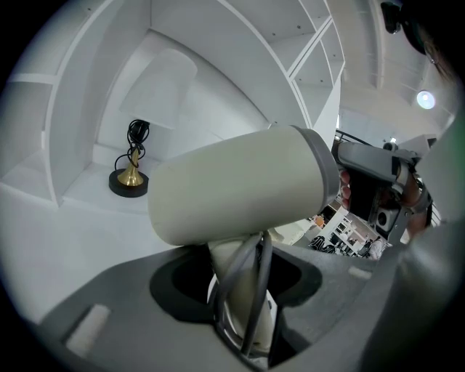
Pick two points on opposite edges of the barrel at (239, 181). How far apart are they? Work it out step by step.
Real size ≈ 7.7 cm
Endpoints: (227, 139), (255, 233)
Size in the image = √((255 − 227)² + (233 − 139)²) = 98 px
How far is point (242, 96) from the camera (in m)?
0.408
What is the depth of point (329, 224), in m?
2.302
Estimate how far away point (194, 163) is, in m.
0.076
